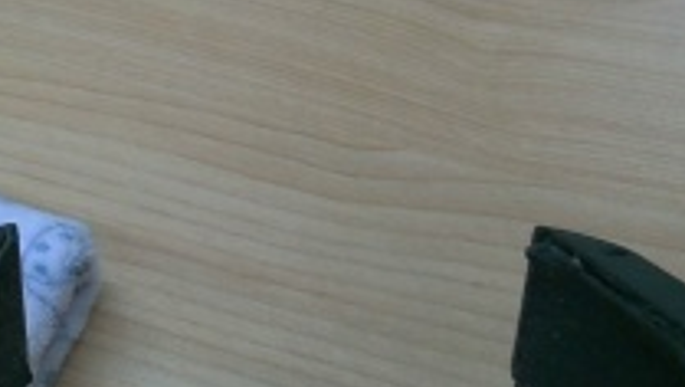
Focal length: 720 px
Tell me which of point x=178, y=214 and point x=666, y=116 sits nearer to the lens.
Point x=178, y=214
Compute the depth difference, point x=231, y=119 minus point x=106, y=355. Round it.
0.05 meters
Tell me how far into the scene point x=421, y=34 sits, measured from the camera. Round it.
0.23 meters
Identify the one closer to the camera: point x=283, y=8 or point x=404, y=241.
Point x=404, y=241
